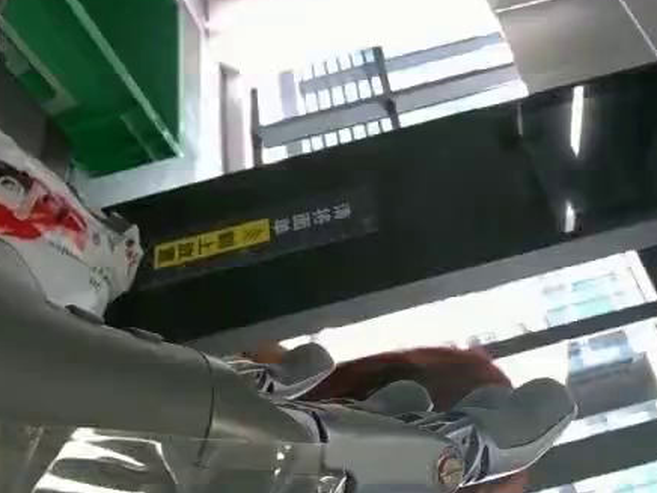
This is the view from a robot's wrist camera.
[INFO] the spot at pixel x=145, y=55 z distance from camera: 83.6 centimetres
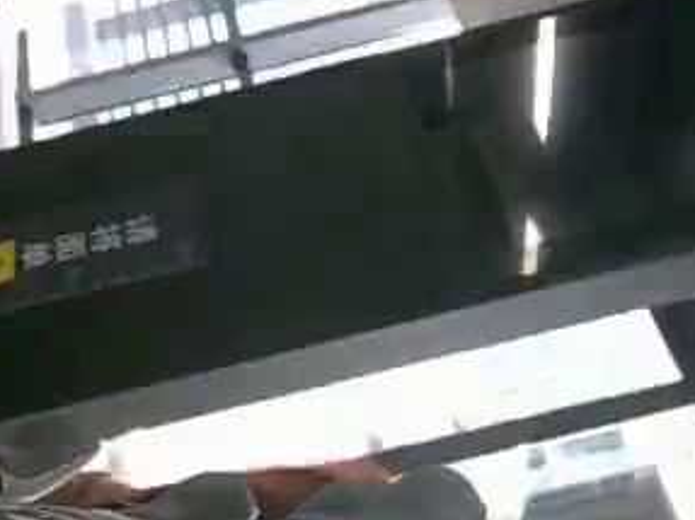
[INFO] the spot at pixel x=10, y=337 z distance from camera: 42.9 centimetres
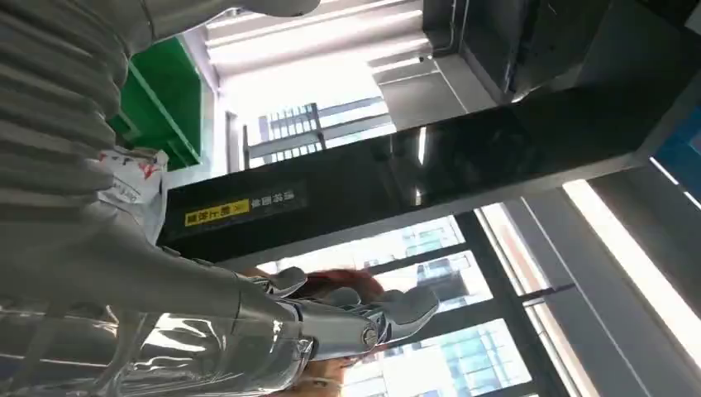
[INFO] the spot at pixel x=388, y=53 z distance from camera: 334.5 centimetres
